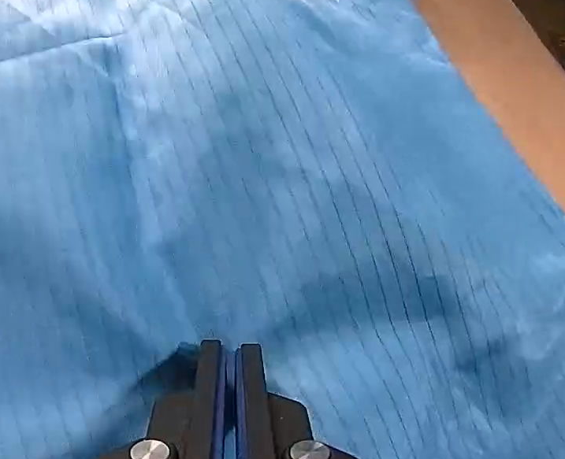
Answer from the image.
Please tell me the depth of the spot at (x=267, y=264) as seen from the camera. Report lengths in millimeters. Return JSON.

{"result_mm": 134}

Order the spot at (x=98, y=406) and the spot at (x=503, y=380) by distance to the camera: which is closest? Return JSON.

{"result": "spot at (x=98, y=406)"}

Give the depth of the spot at (x=392, y=228) relative to the camera. Report lengths in millimeters. Return JSON.

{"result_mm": 150}

What's the camera depth reading for the spot at (x=202, y=186)? Report lengths in millimeters. Return JSON.

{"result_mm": 135}

For this image, determine the depth of the spot at (x=243, y=311). Report lengths in millimeters. Return JSON.

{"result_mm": 128}

the depth at the spot at (x=355, y=305)? Report lengths in millimeters. Return JSON.

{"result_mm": 141}

Using depth, how far is the spot at (x=98, y=406) from the spot at (x=355, y=305)? Report lengths in millimeters. Return JSON.

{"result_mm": 78}

how far is it the spot at (x=243, y=311) to the spot at (x=202, y=186)
Report lengths in millimeters. Return JSON.

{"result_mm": 37}

